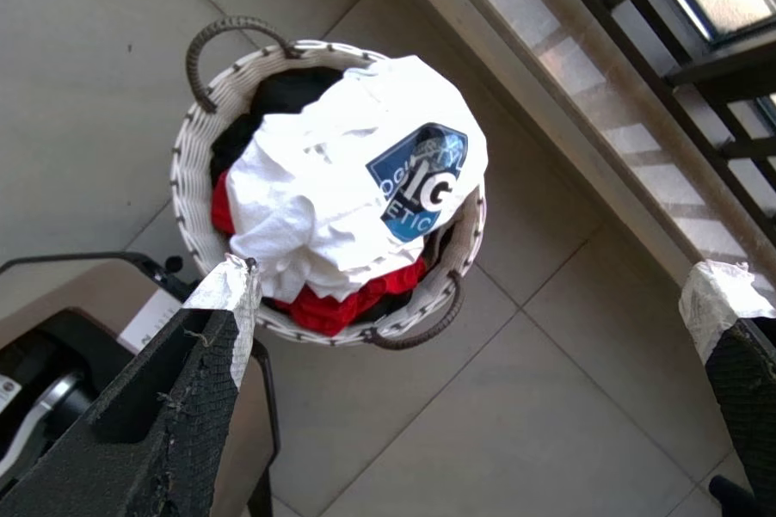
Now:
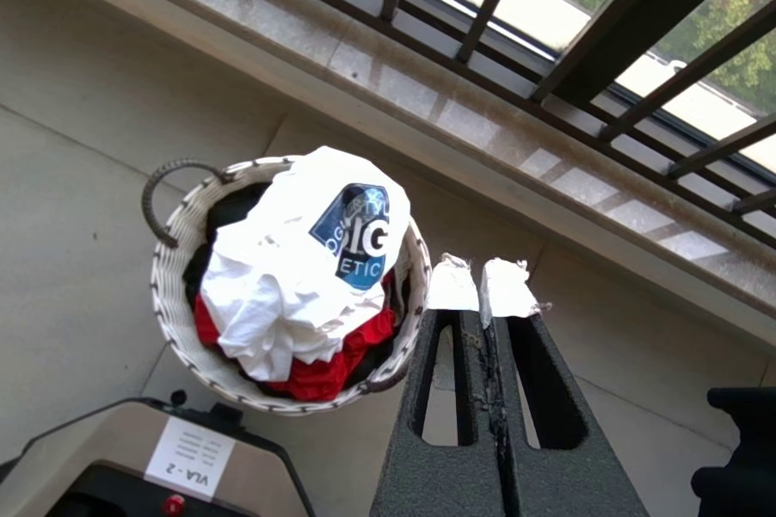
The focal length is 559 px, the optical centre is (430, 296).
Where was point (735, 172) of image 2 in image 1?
out of view
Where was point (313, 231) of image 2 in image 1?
[371, 166]
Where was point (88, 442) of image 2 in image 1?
[67, 286]
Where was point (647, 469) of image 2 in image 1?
[608, 471]
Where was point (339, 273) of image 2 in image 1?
[384, 216]
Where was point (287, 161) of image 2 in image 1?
[367, 57]
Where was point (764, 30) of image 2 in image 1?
out of view
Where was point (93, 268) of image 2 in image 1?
[120, 84]
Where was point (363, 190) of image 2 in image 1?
[443, 134]
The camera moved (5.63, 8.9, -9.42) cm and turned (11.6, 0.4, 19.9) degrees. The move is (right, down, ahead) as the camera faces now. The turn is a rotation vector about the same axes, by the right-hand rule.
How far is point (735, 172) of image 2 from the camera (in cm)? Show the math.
In image 1: out of view, so can't triangulate
Depth by eye ≈ 92.5 cm
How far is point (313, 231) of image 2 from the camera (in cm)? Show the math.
In image 1: (371, 166)
Lens distortion: small
Without the rotation = (371, 166) rotated by (-11.6, -0.4, -19.9) degrees = (348, 307)
Disparity in y = 307 − 231 = 76 px
Pixels from centre = 307 − 296 = 11 px
Depth = (focal length × move down − pixels from centre × move ahead) / disparity = (559 × 8.9 − 11 × (-9.42)) / 76 = (4975.1 − (-103.62)) / 76 = 5078.72 / 76 = 66.8 cm
